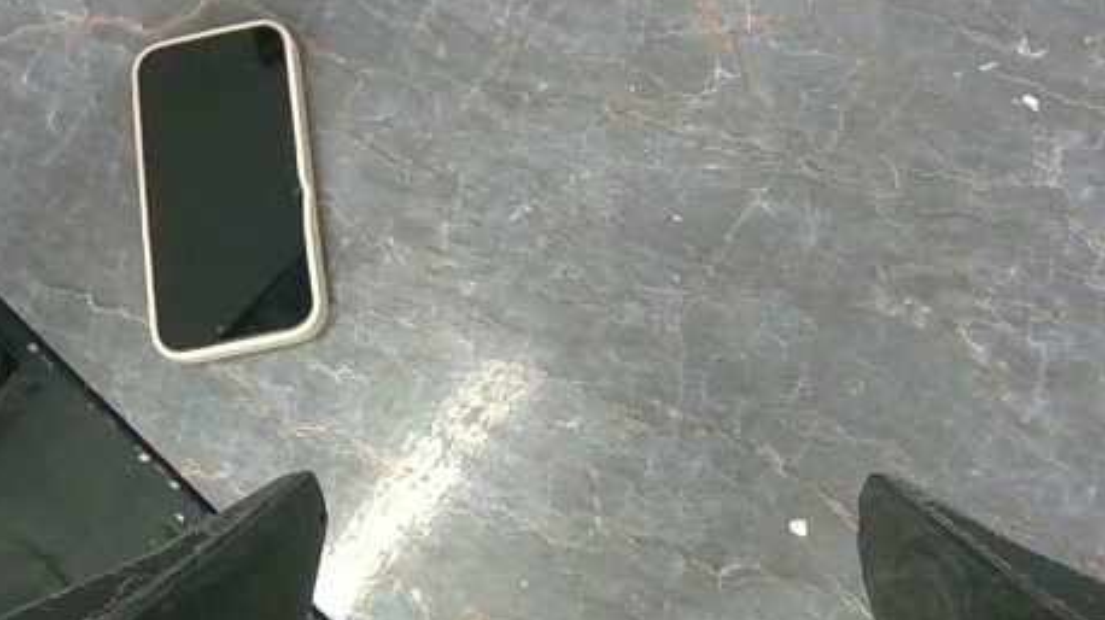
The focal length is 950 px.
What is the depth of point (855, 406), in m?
0.375
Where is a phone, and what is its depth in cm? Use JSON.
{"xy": [223, 138], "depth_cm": 41.4}
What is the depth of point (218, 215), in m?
0.407
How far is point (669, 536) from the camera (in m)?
0.372
